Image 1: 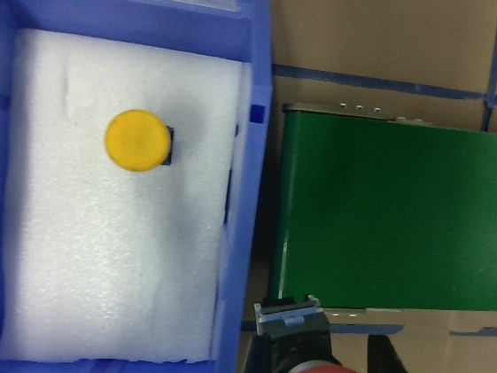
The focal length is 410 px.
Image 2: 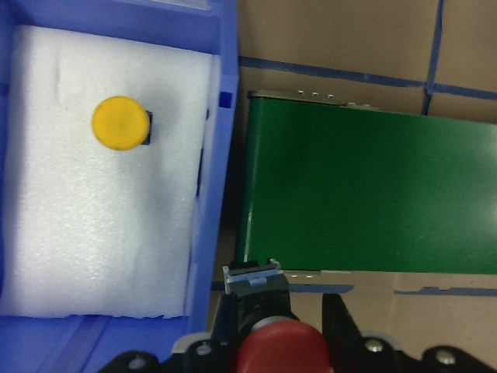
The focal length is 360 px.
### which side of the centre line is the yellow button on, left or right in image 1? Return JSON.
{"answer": "left"}

